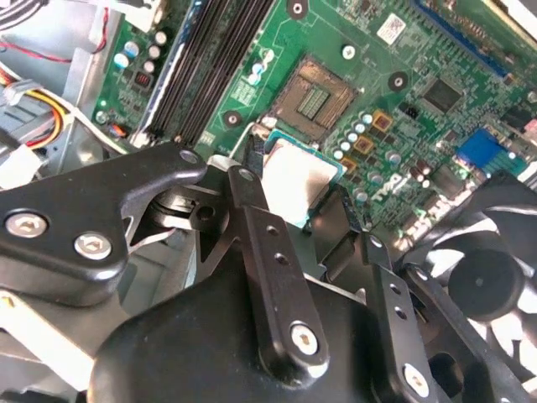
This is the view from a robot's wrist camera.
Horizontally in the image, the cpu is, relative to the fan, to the left.
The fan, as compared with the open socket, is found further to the right in the image.
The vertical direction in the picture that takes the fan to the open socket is up.
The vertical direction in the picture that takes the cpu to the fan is down.
